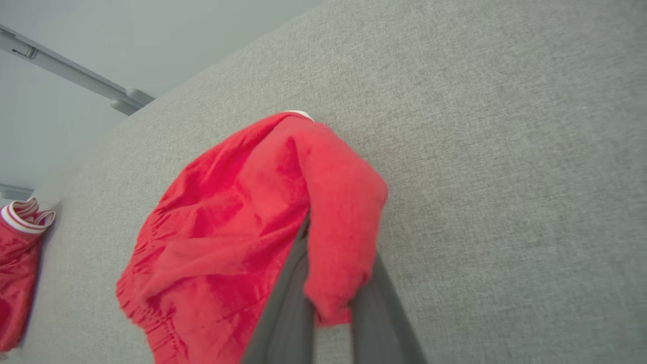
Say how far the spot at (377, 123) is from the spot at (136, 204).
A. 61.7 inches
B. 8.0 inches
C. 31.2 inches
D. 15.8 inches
B. 8.0 inches
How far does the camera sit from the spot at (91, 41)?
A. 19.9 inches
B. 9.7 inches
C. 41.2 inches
A. 19.9 inches
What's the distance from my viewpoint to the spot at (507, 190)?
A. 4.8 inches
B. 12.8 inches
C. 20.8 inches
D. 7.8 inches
A. 4.8 inches
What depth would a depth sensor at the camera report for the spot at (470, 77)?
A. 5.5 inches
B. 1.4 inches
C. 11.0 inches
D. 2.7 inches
A. 5.5 inches
